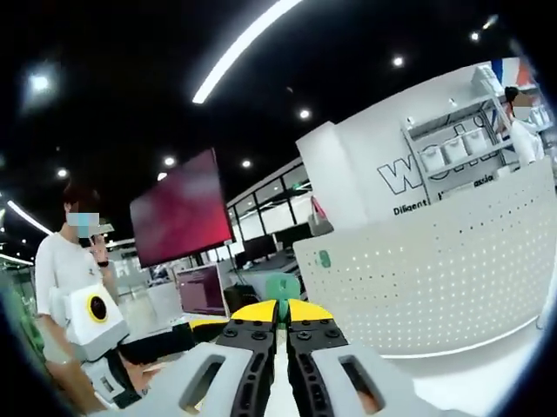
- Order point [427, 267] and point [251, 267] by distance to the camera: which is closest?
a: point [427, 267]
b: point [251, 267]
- a
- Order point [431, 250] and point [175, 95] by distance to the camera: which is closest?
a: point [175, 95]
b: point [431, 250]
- b
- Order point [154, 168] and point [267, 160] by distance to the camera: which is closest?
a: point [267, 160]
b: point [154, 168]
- b
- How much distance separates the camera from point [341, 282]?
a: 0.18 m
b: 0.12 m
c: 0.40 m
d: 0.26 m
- c
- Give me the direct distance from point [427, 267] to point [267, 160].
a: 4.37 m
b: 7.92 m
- a
